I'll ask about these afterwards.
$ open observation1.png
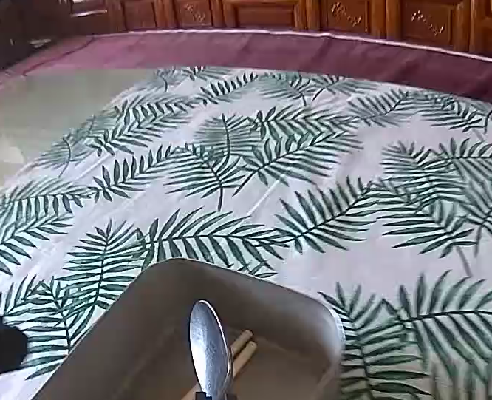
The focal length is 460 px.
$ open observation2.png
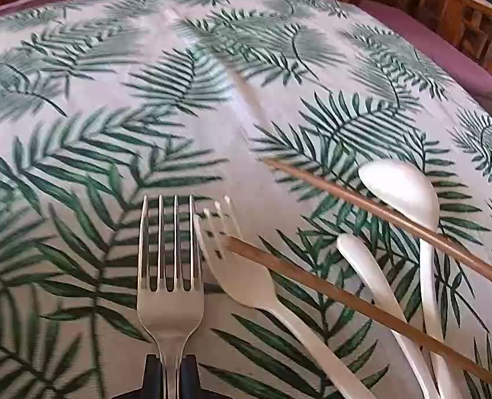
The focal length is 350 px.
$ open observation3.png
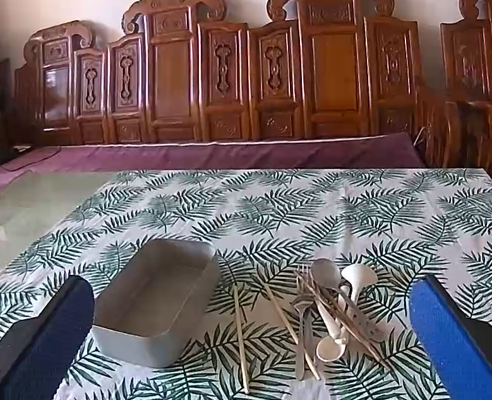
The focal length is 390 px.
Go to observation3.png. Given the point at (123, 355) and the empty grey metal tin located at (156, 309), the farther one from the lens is the empty grey metal tin located at (156, 309).
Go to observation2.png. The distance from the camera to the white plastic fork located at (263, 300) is 148 mm.
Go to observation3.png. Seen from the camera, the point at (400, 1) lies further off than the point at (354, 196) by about 569 mm.
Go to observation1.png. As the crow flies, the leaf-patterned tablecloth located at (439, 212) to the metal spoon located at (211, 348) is 283 mm.
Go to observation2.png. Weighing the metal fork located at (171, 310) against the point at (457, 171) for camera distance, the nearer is the metal fork located at (171, 310).
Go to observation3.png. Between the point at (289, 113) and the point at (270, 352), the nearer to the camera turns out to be the point at (270, 352).
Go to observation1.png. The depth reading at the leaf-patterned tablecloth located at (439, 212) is 356 mm.
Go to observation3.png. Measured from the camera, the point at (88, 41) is 1750 mm away.
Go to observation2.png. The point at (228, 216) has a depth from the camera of 176 mm.
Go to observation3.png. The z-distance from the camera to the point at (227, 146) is 1539 mm.
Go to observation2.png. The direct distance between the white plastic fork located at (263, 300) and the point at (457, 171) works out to 216 mm.
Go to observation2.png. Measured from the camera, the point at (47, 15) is 358 mm away.
